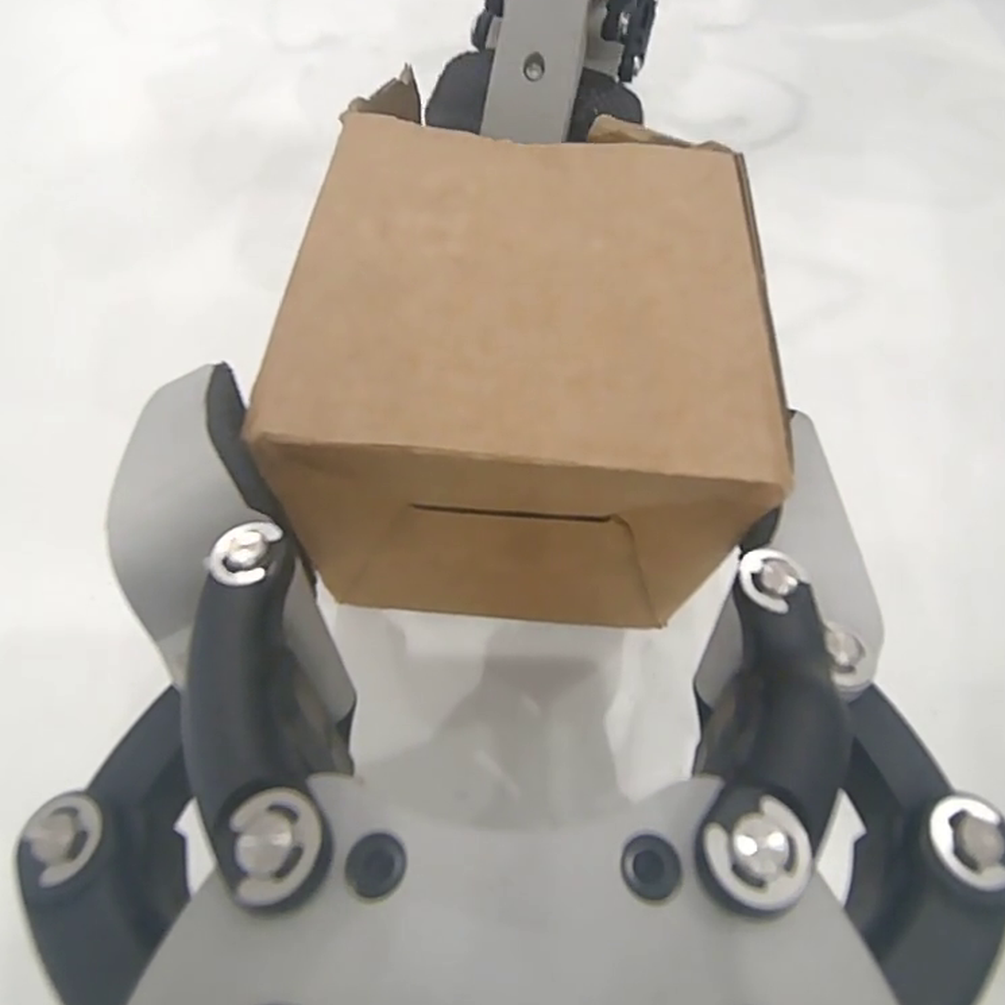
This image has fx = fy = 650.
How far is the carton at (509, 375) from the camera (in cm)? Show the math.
Actual size ≈ 7.8 cm
Edges: (266, 349), (782, 405)
Apparent size = √((782 − 266)² + (405 − 349)²) = 519 px
Depth = focal length × actual size / apparent size = 650 × 7.8 / 519 = 9.8 cm
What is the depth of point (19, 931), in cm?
11.9
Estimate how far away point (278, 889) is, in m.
0.054
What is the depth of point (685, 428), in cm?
9.3
